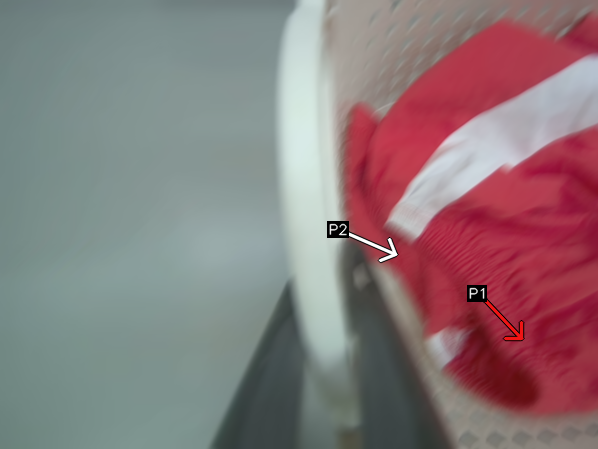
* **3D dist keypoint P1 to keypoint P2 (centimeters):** 7.6
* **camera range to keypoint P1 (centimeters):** 13.6
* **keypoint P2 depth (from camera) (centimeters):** 17.3
